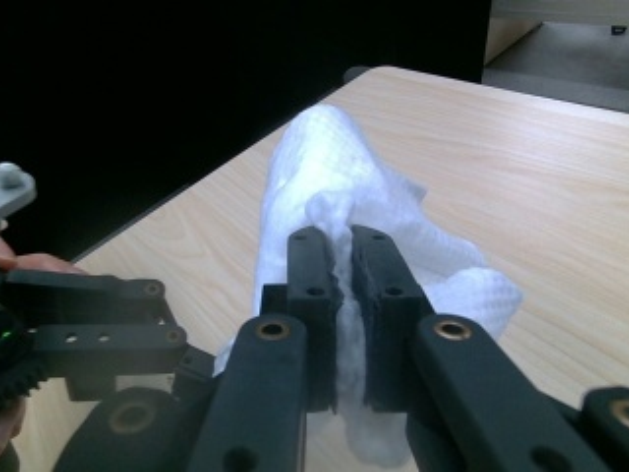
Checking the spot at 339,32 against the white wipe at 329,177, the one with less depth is the white wipe at 329,177.
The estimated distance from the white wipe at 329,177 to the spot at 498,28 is 1903 millimetres.
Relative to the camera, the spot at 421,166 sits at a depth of 396 millimetres.
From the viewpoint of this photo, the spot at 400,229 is 130 millimetres away.
